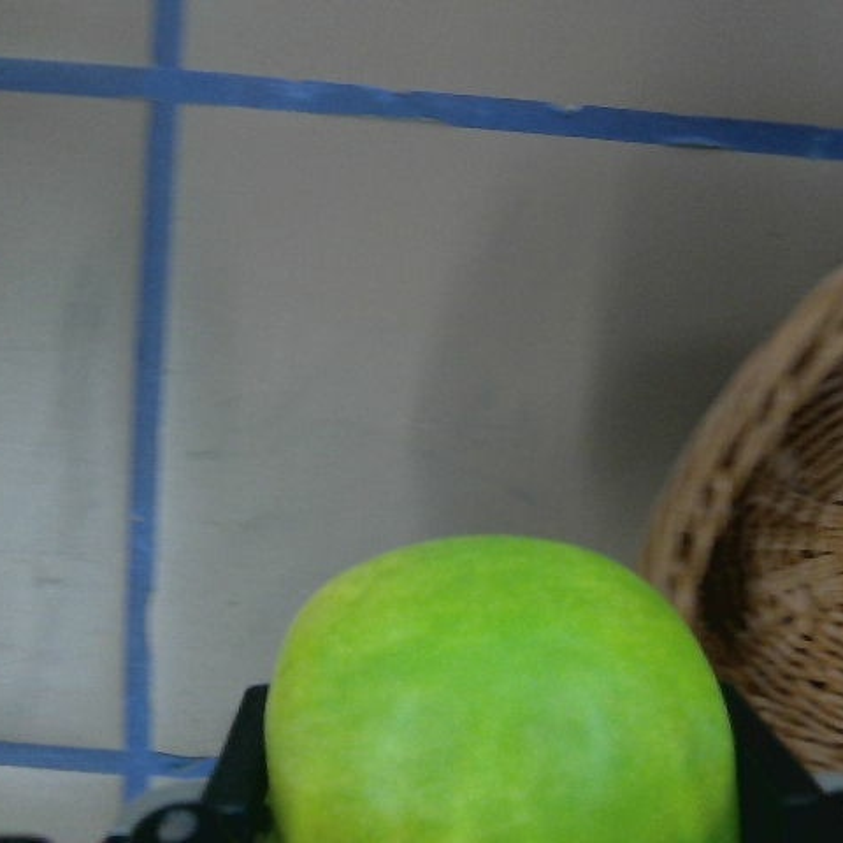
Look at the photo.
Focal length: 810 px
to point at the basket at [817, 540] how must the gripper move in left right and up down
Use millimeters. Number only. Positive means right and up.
117, 9
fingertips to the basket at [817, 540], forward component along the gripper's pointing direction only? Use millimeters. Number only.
111
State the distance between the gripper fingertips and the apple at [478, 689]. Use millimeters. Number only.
13
